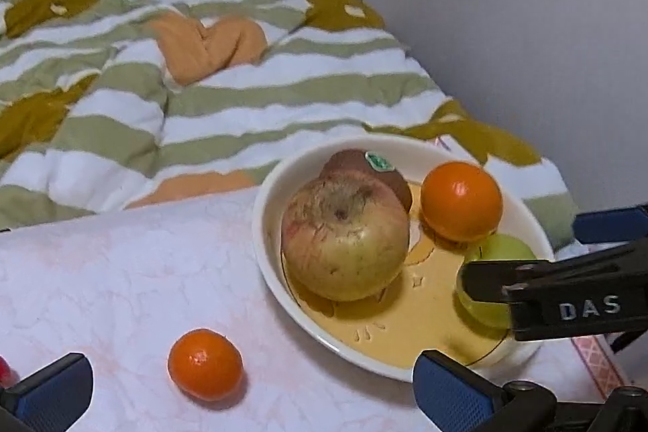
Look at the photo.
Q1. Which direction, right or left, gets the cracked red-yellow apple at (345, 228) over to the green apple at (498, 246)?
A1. right

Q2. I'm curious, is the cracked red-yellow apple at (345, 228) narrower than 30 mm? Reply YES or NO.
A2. NO.

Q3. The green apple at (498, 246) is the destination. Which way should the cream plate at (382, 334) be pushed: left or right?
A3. right

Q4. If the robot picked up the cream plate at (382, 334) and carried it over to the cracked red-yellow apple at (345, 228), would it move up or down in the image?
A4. up

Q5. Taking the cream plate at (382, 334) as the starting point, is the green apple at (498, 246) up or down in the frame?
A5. up

